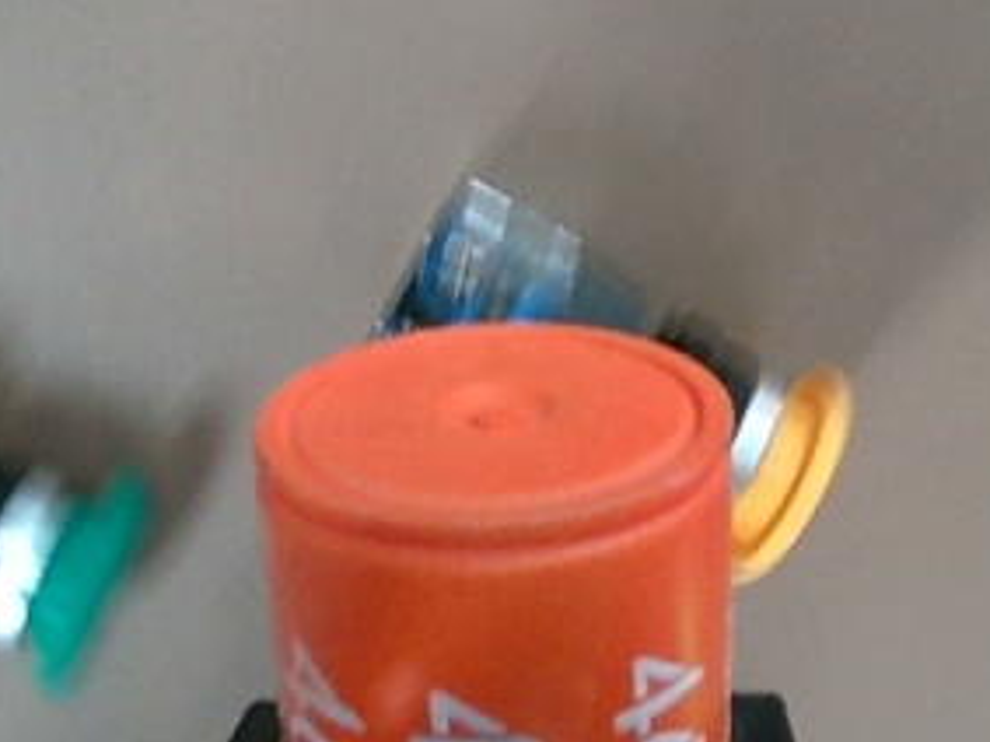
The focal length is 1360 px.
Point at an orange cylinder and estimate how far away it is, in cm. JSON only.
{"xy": [495, 495], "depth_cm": 11.2}
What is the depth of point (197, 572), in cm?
25.5
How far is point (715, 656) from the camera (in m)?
0.126
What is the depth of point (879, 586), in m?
0.273
